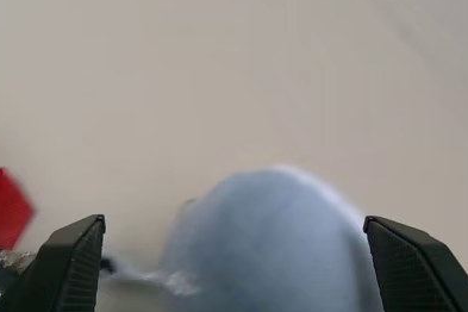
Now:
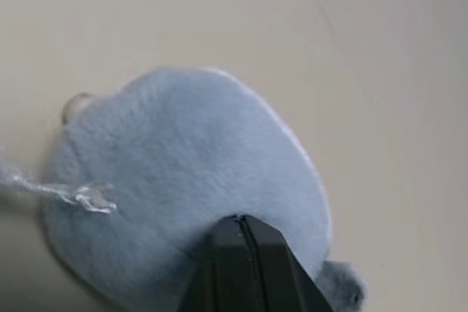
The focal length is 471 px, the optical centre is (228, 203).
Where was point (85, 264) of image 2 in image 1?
out of view
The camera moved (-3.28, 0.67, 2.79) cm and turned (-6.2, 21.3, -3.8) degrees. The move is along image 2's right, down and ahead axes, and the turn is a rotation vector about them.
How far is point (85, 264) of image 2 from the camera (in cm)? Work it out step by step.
In image 1: out of view, so can't triangulate
Estimated depth ≈ 14.1 cm
